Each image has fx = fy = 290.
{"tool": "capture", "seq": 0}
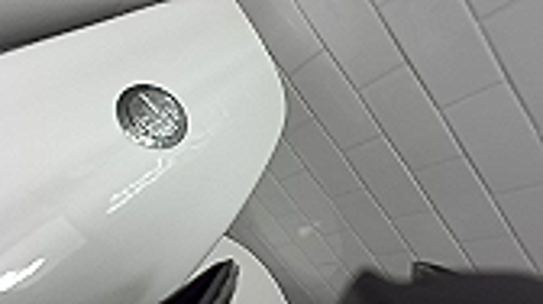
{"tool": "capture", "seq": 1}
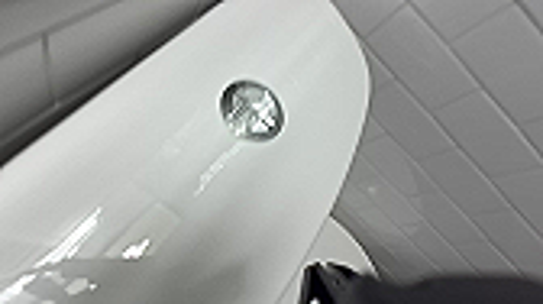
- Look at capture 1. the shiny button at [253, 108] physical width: 5 cm
